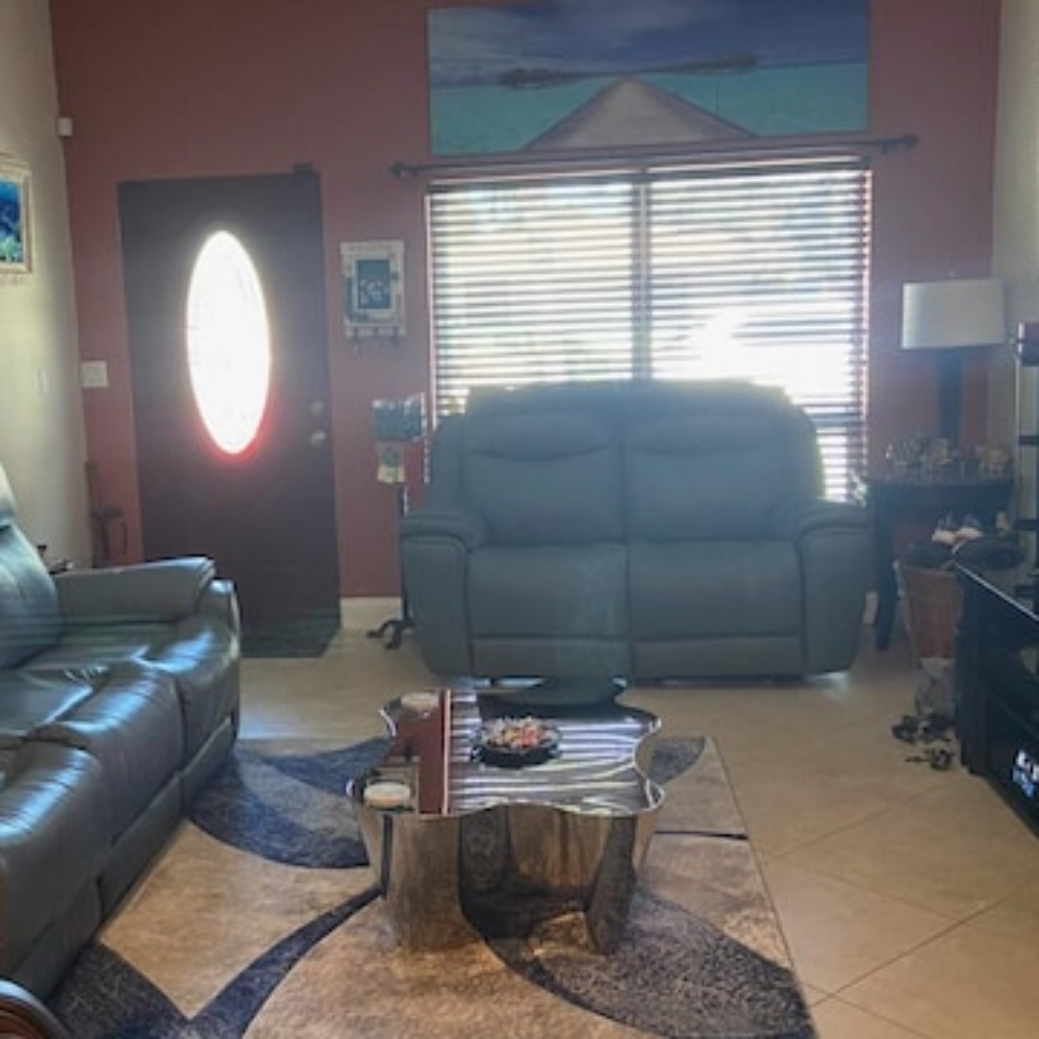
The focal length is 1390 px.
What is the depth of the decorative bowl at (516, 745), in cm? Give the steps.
Endpoints: (475, 742), (559, 742)
Real span ≈ 19.7 cm
Span in the image = 559 - 475 = 84 px
Depth = focal length × real span / span in the image = 1390 × 19.7 / 84 = 326.0 cm
